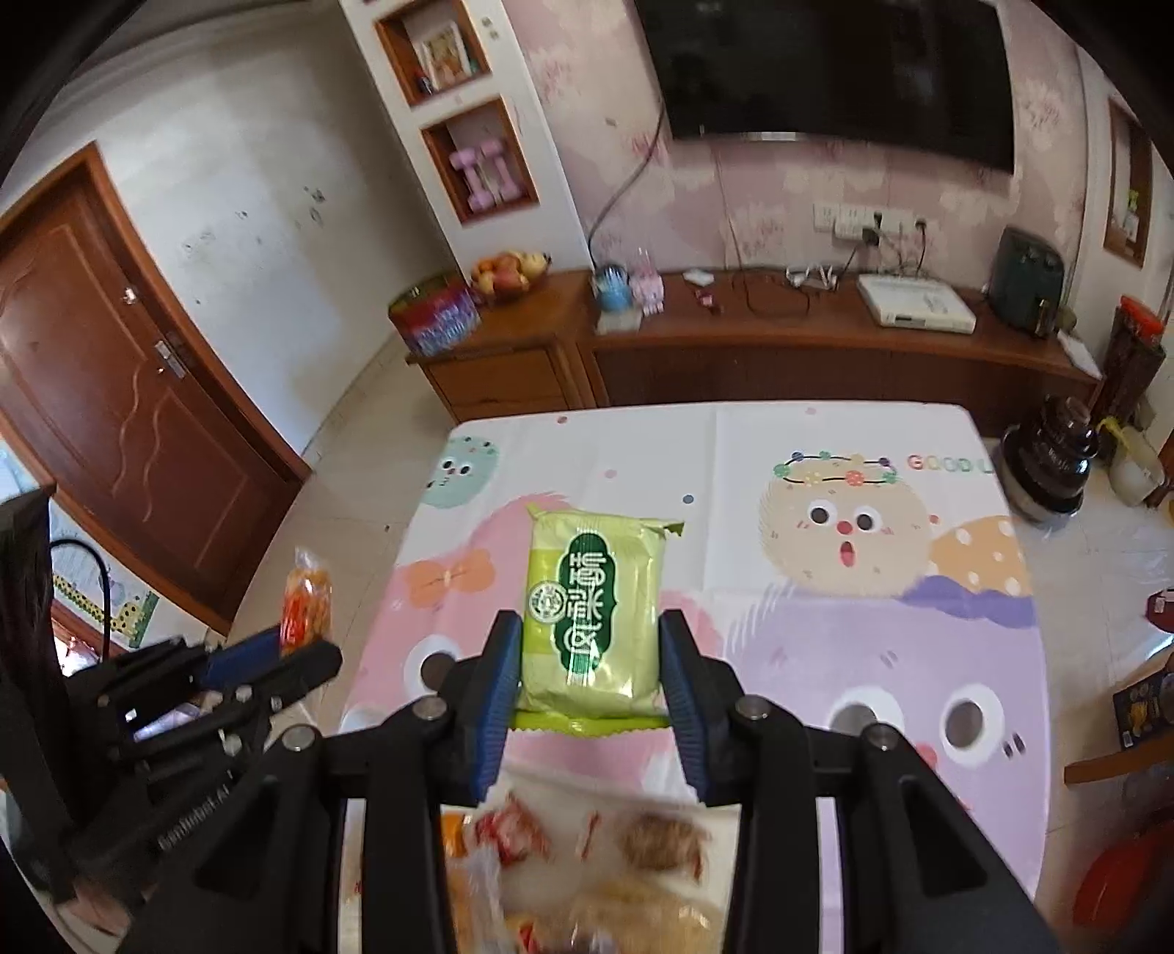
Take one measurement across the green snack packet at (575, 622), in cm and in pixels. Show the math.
Real size ≈ 3.5 cm
Opposite edges: (524, 618), (655, 629)
Size in pixels = √((655 - 524)² + (629 - 618)²) = 131 px
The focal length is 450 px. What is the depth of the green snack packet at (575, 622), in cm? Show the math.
Distance from the camera = focal length · real size / size in pixels = 450 · 3.5 / 131 = 12.0 cm
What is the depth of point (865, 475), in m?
0.384
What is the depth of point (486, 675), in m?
0.091
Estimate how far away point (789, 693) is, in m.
0.294
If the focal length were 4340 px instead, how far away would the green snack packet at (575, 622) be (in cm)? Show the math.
Distance from the camera = focal length · real size / size in pixels = 4340 · 3.5 / 131 = 116.0 cm
